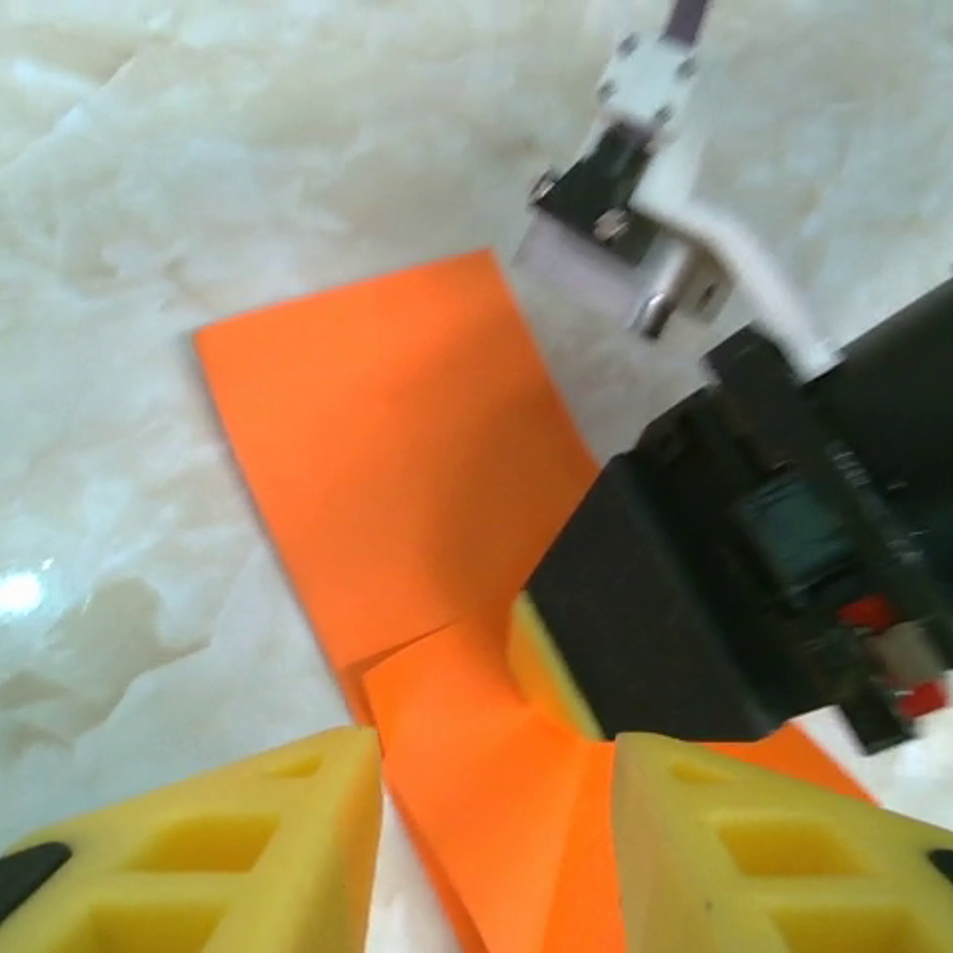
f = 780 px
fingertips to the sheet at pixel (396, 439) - 0.137 m.
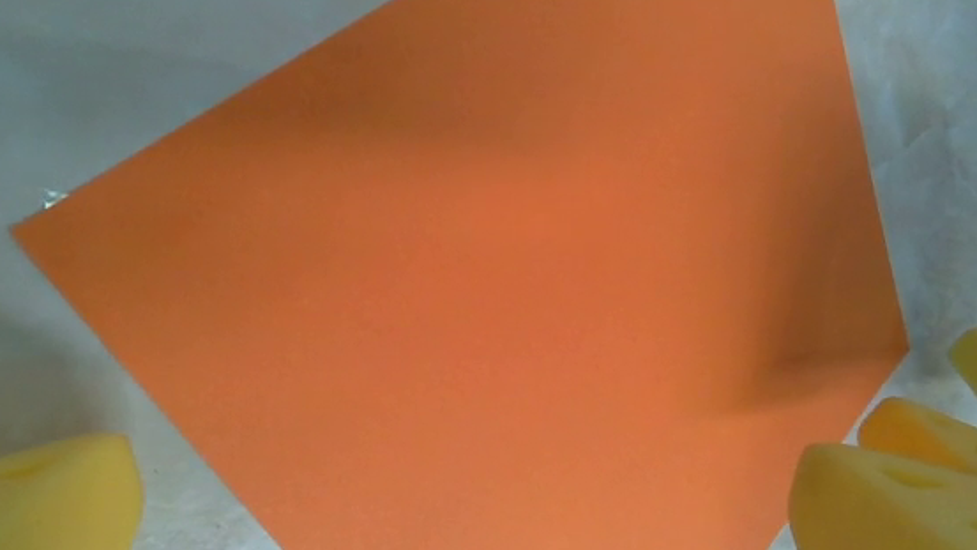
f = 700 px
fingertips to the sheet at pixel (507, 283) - 0.049 m.
